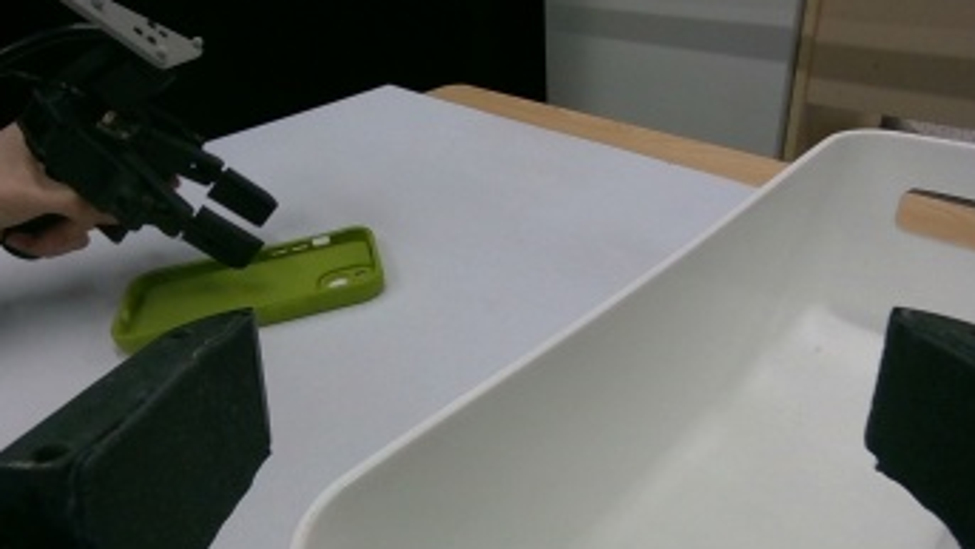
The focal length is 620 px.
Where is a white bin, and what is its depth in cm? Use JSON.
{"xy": [643, 487], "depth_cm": 22.9}
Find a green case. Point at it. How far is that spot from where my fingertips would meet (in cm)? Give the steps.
Where the fingertips would meet: at (559, 322), depth ≈ 11.2 cm
Green case: at (314, 274), depth ≈ 38.6 cm
Ahead = object depth − fingertip depth = 38.6 − 11.2 = 27.4 cm
Right of the fingertips ≈ -13.1 cm
Down from the fingertips ≈ -1.4 cm
Distance = √(ahead² + right² + down²) = √(27.4² + (-13.1)² + (-1.4)²) = 30.4 cm
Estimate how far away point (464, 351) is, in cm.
31.2
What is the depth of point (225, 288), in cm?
38.1
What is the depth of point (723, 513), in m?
0.22
